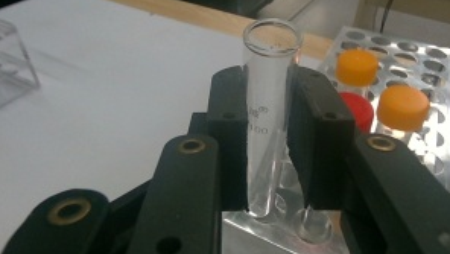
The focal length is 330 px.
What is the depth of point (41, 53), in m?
0.403
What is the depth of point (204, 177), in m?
0.062
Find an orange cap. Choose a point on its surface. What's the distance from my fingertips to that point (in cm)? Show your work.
Where the fingertips would meet: pixel (269, 118), depth ≈ 11.2 cm
Orange cap: pixel (403, 105), depth ≈ 14.2 cm
Ahead = object depth - fingertip depth = 14.2 - 11.2 = 3.0 cm
Right of the fingertips ≈ 6.0 cm
Down from the fingertips ≈ -0.4 cm
Total distance = sqrt(ahead^2 + right^2 + down^2) = sqrt(3.0^2 + 6.0^2 + (-0.4)^2) = 6.7 cm
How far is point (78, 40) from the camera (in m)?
0.433
